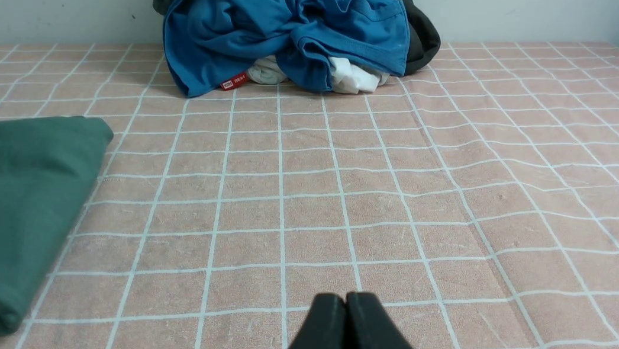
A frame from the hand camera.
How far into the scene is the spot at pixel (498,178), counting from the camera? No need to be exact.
around 46 cm
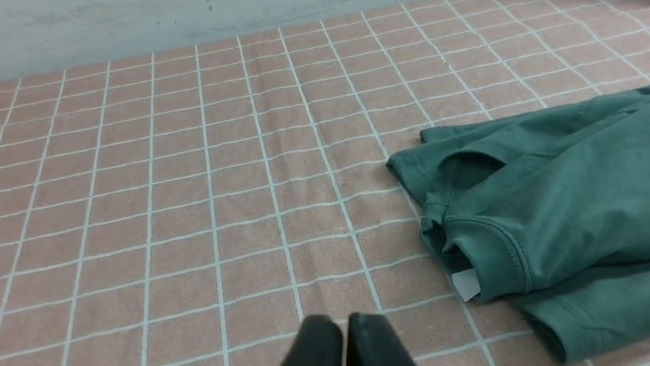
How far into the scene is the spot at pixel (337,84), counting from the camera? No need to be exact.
around 67 cm
